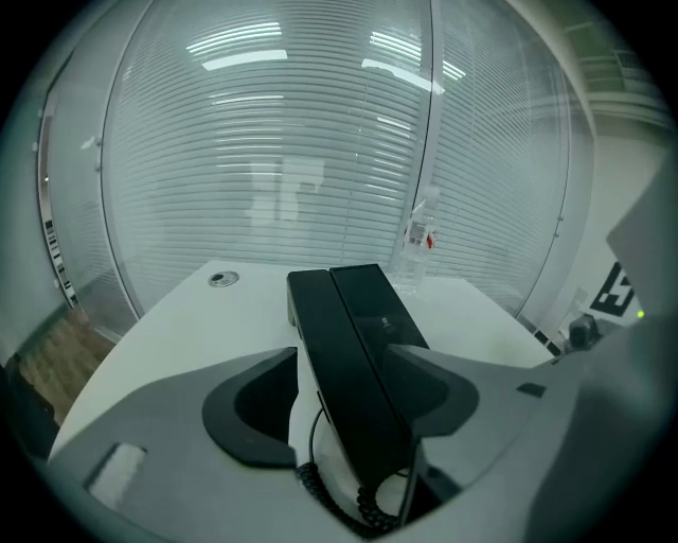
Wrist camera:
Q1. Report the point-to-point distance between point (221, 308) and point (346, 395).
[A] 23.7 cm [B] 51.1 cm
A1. A

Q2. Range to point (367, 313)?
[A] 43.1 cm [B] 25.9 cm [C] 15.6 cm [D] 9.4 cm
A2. C

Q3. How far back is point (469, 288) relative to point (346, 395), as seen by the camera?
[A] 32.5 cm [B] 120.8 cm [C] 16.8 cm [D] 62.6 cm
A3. A

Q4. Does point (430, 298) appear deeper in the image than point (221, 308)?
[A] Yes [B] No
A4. A

